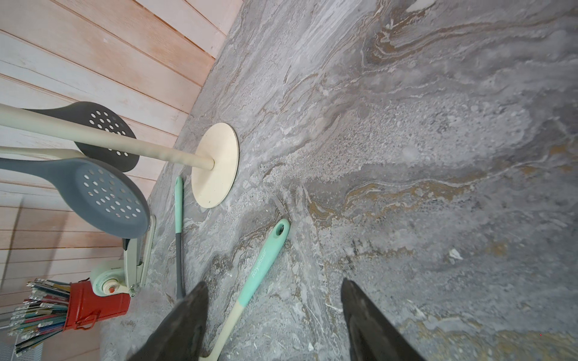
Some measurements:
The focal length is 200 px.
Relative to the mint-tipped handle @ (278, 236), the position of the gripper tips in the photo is lower.
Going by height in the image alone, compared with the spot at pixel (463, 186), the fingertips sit lower.
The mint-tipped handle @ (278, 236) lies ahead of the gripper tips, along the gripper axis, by 10.9 centimetres.
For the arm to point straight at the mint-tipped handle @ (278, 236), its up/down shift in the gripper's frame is 6.5 centimetres down.
